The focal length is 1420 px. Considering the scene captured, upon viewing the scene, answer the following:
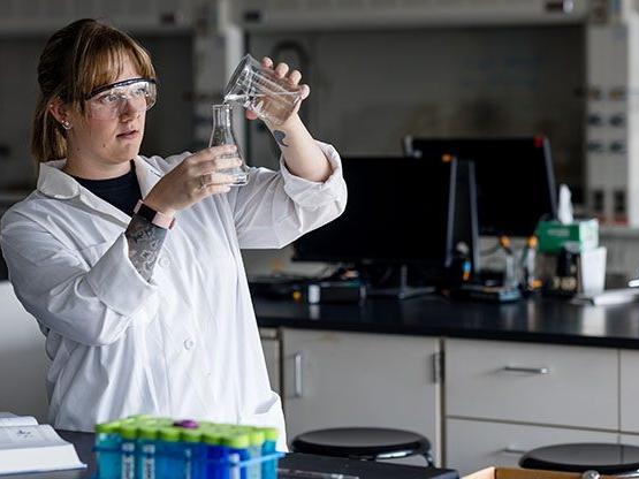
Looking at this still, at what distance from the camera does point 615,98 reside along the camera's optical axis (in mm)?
6073

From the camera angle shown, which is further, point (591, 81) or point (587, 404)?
point (591, 81)

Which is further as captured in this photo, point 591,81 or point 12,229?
point 591,81

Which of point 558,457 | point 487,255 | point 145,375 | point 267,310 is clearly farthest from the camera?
point 487,255

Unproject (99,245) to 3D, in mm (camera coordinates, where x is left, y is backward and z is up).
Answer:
(379, -2434, -11)

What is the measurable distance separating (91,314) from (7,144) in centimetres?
608

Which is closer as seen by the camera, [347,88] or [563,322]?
[563,322]

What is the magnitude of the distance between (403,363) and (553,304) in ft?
1.88

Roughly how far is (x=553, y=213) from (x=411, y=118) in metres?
2.65

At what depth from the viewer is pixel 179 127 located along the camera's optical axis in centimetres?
752

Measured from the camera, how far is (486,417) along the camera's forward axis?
3.56m

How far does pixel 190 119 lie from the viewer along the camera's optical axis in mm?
7477

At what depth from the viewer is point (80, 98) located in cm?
240

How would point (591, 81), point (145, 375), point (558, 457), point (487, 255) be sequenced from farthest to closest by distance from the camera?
point (591, 81), point (487, 255), point (558, 457), point (145, 375)

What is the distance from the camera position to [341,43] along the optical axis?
705cm

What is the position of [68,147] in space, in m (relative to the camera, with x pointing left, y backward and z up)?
(0.45, -2.53, 0.16)

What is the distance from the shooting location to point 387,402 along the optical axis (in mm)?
3681

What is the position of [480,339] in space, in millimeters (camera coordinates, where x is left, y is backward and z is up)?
(-400, -3531, -247)

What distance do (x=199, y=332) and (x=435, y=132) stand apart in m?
4.57

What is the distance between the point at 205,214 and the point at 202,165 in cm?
36

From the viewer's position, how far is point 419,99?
6.91m

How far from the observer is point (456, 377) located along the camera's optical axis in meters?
3.58

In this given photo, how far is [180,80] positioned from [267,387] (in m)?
5.15
